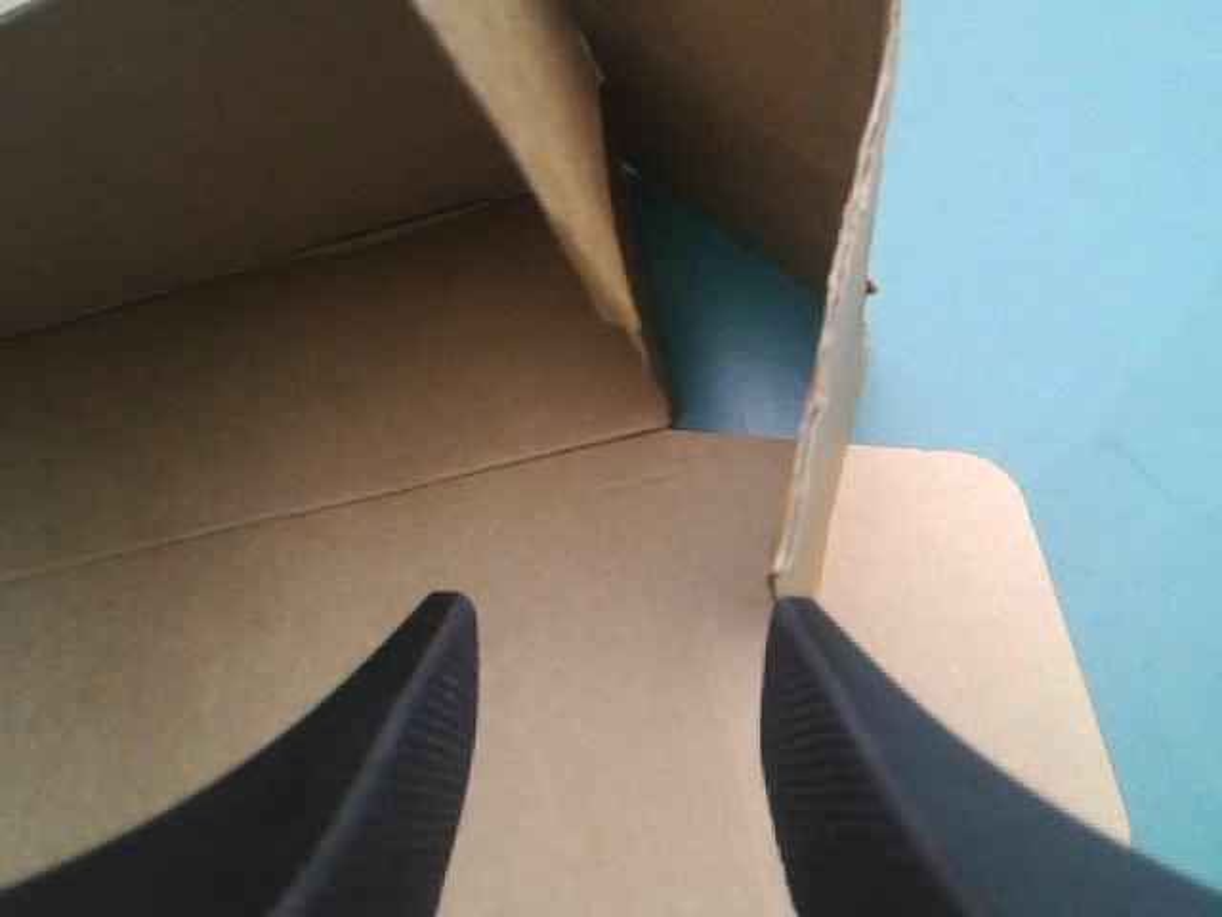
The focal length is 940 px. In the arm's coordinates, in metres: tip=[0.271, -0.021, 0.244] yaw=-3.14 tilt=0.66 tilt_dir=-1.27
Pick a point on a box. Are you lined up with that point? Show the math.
Box: pixel (333, 371)
Going straight down, the gripper lands at: (731, 666)
Offset right in the picture ≈ -0.137 m
Offset up in the picture ≈ 0.096 m
Picture right, in the arm's axes = (cos(yaw), sin(yaw)) = (cos(-3.14), sin(-3.14)) = (-1.000, -0.002)
Picture up, in the arm's axes = (-sin(yaw), cos(yaw)) = (0.002, -1.000)
Move = offset right · picture right + offset up · picture up = -0.137 · (-1.000, -0.002) + 0.096 · (0.002, -1.000) = (0.137, -0.096) m
Target = tip + move = (0.271, -0.021) + (0.137, -0.096) = (0.408, -0.117) m
Distance to move = √(0.137² + (-0.096)²) = 0.167 m
Lined up (within 0.02 m)? 0.167 ≥ 0.02, so no
